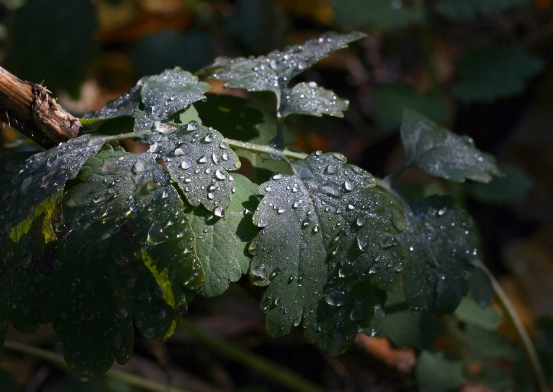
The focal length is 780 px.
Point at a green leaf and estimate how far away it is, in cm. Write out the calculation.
Location: (120, 260)
Edges: (102, 371), (139, 154)
Span in pixels = sqrt((139 - 102)^2 + (371 - 154)^2) = 220 px
Physical span ≈ 5.5 cm
Distance from the camera = focal length * physical span / span in pixels = 780 * 5.5 / 220 = 19.5 cm
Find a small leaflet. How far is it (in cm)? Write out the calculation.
Location: (325, 249)
Edges: (320, 347), (329, 153)
Span in pixels = sqrt((329 - 320)^2 + (347 - 153)^2) = 194 px
Physical span ≈ 5.1 cm
Distance from the camera = focal length * physical span / span in pixels = 780 * 5.1 / 194 = 20.5 cm
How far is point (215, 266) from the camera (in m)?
0.198
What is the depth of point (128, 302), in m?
0.193
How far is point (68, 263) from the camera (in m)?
0.193
